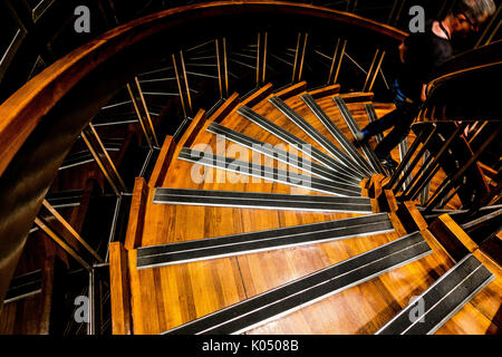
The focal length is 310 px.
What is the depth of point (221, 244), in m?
1.24
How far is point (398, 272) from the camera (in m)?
1.21
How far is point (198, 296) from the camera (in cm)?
112.4
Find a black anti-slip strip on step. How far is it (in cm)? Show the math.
Pixel: (308, 288)
Endpoints: (165, 333), (426, 243)
Size in the image = sqrt((426 - 165)^2 + (333 - 243)^2) = 276 px
Real size: about 98.0 cm
Depth = focal length * real size / size in the image = 310 * 98.0 / 276 = 110.1 cm
